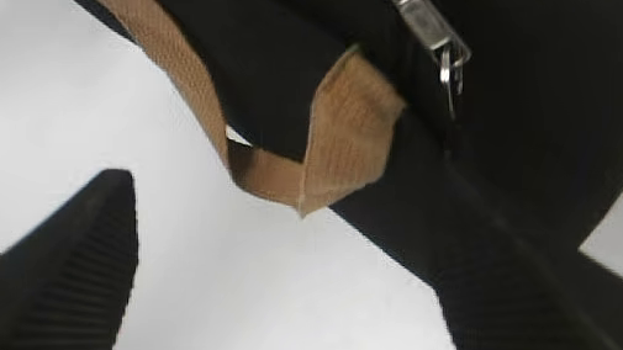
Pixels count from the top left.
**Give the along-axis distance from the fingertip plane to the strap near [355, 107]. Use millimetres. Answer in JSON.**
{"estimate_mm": 53}

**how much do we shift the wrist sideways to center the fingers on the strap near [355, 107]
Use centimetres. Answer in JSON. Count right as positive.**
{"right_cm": 2.2}

